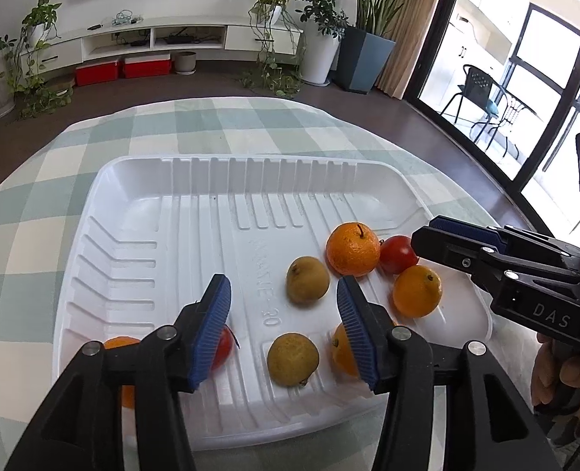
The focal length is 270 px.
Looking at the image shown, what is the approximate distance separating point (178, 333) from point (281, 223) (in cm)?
15.7

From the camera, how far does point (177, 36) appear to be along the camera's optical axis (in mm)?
1429

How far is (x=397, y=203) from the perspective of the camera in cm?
25.8

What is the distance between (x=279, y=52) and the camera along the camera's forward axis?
1607mm

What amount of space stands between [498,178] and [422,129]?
821mm

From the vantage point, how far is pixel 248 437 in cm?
9.5

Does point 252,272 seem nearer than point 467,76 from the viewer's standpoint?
Yes

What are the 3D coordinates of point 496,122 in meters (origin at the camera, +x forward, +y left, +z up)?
(1.943, -2.120, 1.093)

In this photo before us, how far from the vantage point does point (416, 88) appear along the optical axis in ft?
7.071

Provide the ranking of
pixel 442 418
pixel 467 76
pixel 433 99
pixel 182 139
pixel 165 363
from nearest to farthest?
1. pixel 165 363
2. pixel 442 418
3. pixel 182 139
4. pixel 467 76
5. pixel 433 99

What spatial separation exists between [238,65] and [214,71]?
22.2 centimetres

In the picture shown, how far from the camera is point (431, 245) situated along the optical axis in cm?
15.2

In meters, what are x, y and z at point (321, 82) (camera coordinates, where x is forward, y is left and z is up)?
(1.862, -0.258, 1.207)

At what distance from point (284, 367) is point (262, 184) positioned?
0.160 metres

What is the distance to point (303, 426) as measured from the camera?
0.104 meters

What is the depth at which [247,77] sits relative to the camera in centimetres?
165.0

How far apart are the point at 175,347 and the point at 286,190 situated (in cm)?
19.5

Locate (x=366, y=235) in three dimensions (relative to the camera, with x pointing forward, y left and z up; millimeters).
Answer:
(192, -56, 0)

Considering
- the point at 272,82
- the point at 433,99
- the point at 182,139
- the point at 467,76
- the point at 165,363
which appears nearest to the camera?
the point at 165,363

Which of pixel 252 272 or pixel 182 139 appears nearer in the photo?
pixel 252 272

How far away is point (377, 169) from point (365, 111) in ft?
5.742

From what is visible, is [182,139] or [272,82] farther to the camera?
[272,82]

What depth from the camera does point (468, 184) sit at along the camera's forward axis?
1517 mm
